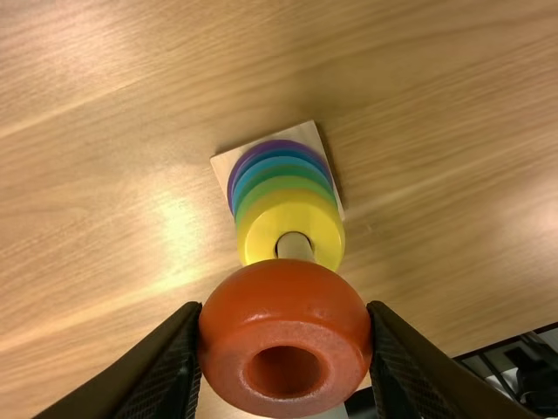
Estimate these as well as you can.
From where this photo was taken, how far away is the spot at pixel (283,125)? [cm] 27.0
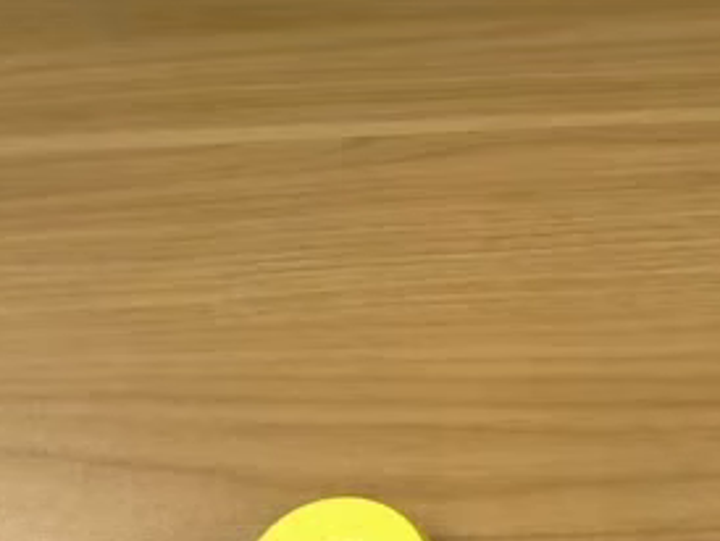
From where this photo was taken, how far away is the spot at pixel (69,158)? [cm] 42.0
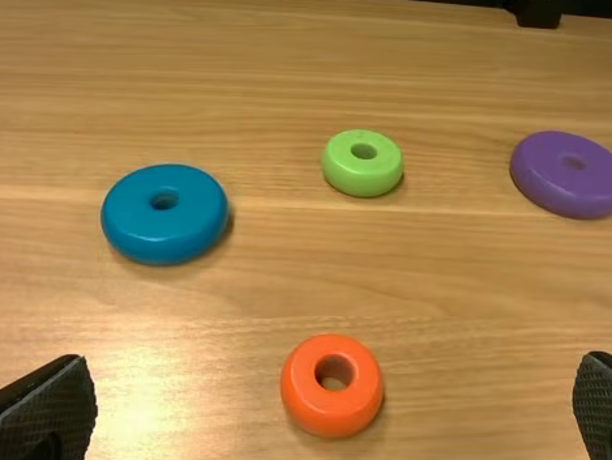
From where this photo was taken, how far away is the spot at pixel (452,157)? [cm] 35.8
